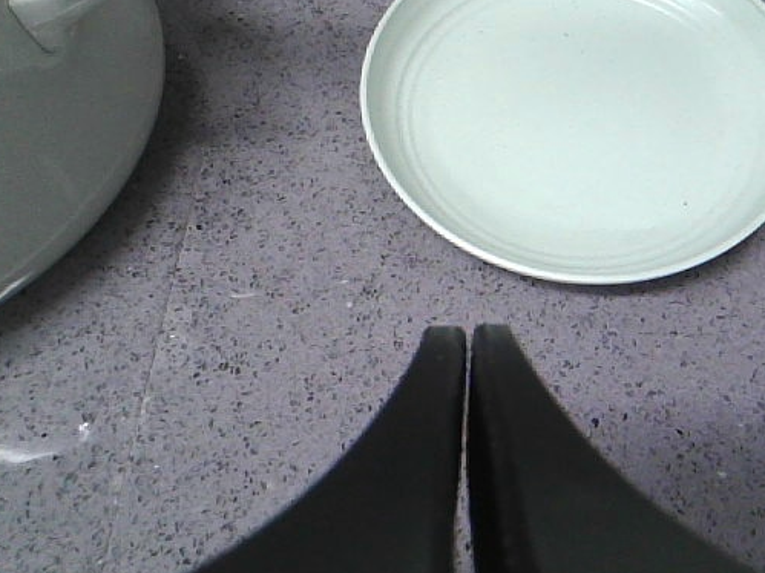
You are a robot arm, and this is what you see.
Looking at the picture, would you say the pot at 69,25 is left or right of the white plate at 587,108?
left

Should the gripper move down or up in the image to stay away from the pot at 69,25?
down

